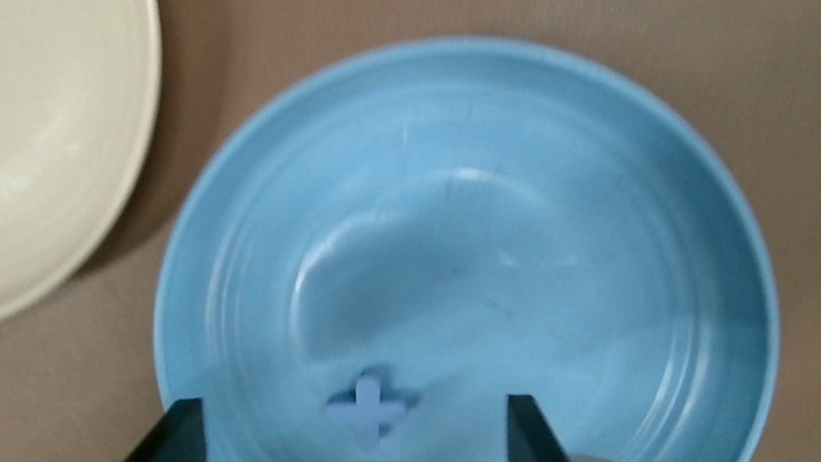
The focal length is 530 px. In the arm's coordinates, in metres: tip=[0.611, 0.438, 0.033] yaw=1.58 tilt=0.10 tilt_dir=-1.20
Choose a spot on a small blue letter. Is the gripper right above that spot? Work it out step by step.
Small blue letter: at (371, 405)
Spot straight below the gripper: (364, 372)
Offset right in the picture ≈ 0.002 m
Offset up in the picture ≈ -0.011 m
Picture right, in the arm's axes = (cos(yaw), sin(yaw)) = (cos(1.58), sin(1.58)) = (-0.009, 1.000)
Picture up, in the arm's axes = (-sin(yaw), cos(yaw)) = (-1.000, -0.009)
Move = offset right · picture right + offset up · picture up = 0.002 · (-0.009, 1.000) + (-0.011) · (-1.000, -0.009) = (0.011, 0.002) m
New position = tip + move = (0.611, 0.438) + (0.011, 0.002) = (0.622, 0.440) m
Distance to move = √(0.011² + 0.002²) = 0.011 m
Lined up (within 0.02 m)? 0.011 < 0.02, so yes
